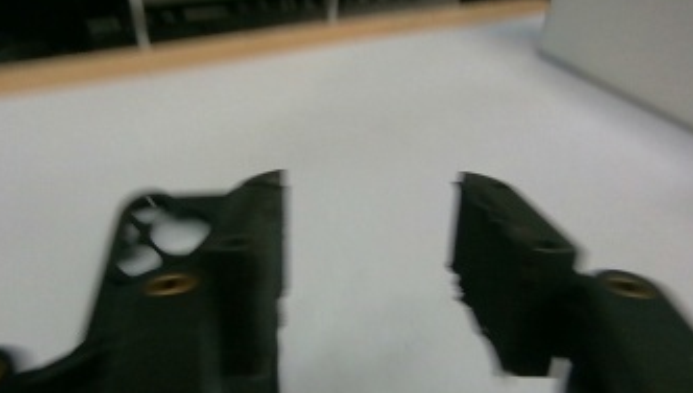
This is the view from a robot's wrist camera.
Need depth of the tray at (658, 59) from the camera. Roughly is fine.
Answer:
37 centimetres
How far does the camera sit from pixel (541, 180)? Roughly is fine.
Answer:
30 centimetres
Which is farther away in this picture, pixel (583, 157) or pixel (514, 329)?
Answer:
pixel (583, 157)
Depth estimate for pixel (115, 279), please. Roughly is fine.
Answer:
20 centimetres
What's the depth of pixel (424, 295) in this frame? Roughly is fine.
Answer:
22 centimetres
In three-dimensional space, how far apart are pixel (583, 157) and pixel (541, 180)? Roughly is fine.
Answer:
5 centimetres
